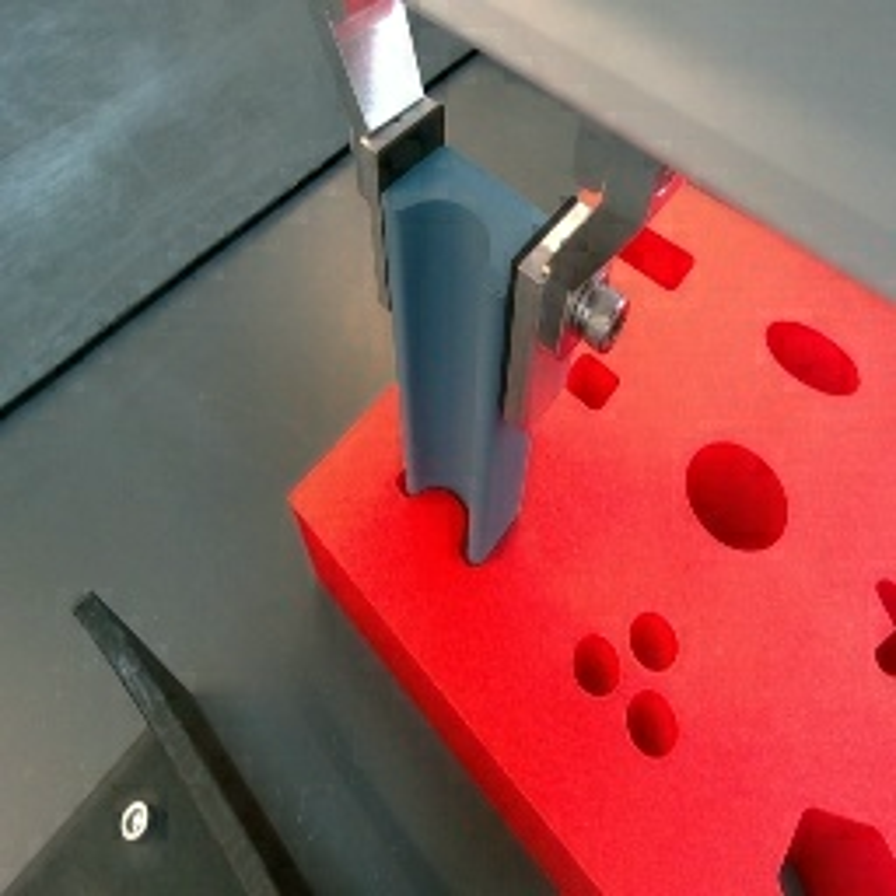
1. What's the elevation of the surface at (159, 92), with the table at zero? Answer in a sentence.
Measured up from the table, the surface at (159, 92) is at 54 mm.
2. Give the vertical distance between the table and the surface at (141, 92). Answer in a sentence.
Measured up from the table, the surface at (141, 92) is at 56 mm.
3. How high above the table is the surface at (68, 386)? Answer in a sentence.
The surface at (68, 386) is 0 mm above the table.
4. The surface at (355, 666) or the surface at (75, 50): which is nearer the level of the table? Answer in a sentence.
The one that's lower is the surface at (355, 666).
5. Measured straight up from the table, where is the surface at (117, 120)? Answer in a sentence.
The surface at (117, 120) is 53 mm above the table.
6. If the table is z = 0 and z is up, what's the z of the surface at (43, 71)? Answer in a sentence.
Relative to the table, the height of the surface at (43, 71) is 73 mm.
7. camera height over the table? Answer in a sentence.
The lens's height over the table is 218 mm.
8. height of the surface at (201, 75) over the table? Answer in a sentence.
Relative to the table, the height of the surface at (201, 75) is 52 mm.
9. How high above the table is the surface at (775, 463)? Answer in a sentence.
Measured up from the table, the surface at (775, 463) is at 48 mm.
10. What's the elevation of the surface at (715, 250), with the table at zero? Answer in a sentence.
The surface at (715, 250) is 48 mm above the table.
